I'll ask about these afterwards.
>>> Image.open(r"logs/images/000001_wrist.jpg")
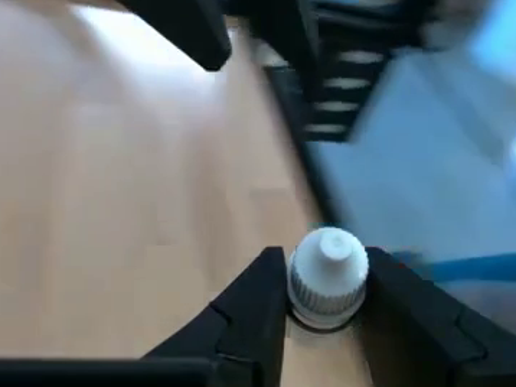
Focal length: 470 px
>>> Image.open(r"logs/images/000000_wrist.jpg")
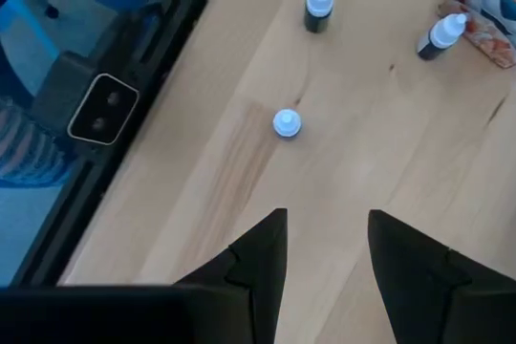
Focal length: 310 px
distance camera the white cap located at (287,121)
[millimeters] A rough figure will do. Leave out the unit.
193
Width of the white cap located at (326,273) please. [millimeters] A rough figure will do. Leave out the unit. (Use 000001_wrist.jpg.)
15
